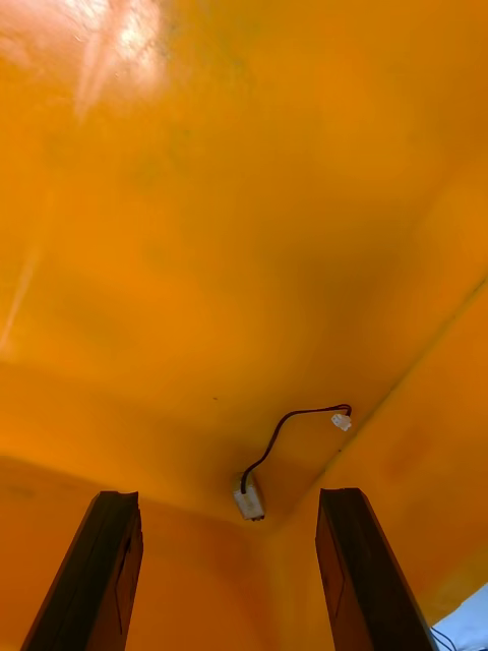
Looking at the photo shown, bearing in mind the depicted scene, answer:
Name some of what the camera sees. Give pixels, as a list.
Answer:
- black cable (277, 431)

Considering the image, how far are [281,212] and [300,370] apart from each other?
66mm

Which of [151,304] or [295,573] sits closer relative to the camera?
[151,304]

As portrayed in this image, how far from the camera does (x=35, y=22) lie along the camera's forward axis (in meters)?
0.108

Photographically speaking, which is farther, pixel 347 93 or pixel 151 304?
pixel 151 304

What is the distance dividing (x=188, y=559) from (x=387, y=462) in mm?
100

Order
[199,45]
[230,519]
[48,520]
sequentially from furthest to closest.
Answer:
[230,519] > [48,520] > [199,45]

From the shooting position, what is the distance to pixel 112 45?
0.366 feet

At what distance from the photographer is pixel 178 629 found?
156 millimetres

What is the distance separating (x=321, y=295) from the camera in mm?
151

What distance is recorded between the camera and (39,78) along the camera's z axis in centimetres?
11.4

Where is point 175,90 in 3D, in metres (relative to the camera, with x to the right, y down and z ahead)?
(-0.017, -0.067, 0.117)

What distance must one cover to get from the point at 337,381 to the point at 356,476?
0.146 ft

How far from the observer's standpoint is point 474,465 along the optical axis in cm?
13.0

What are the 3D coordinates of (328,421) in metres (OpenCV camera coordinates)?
(0.042, 0.047, 0.179)

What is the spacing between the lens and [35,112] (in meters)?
0.117

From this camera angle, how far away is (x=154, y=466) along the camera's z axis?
0.605 feet
